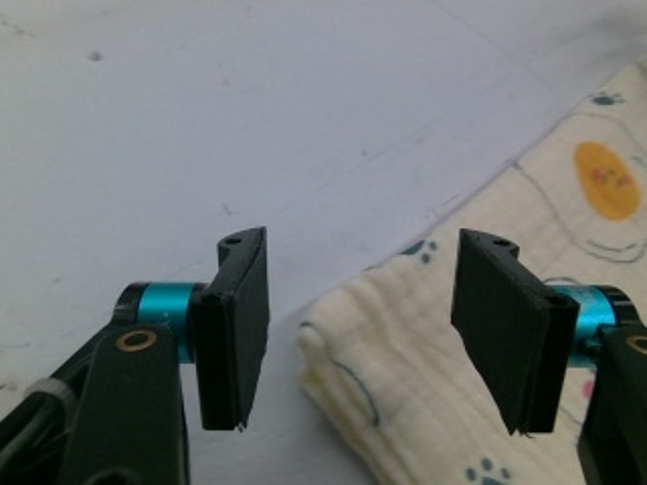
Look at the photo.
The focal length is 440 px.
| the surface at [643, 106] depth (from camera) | 23.5 cm. |
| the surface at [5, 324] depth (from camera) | 12.7 cm. |
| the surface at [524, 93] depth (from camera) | 23.4 cm. |
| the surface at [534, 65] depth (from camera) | 25.0 cm. |
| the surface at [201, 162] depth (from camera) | 17.2 cm. |
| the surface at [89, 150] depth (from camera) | 16.6 cm. |
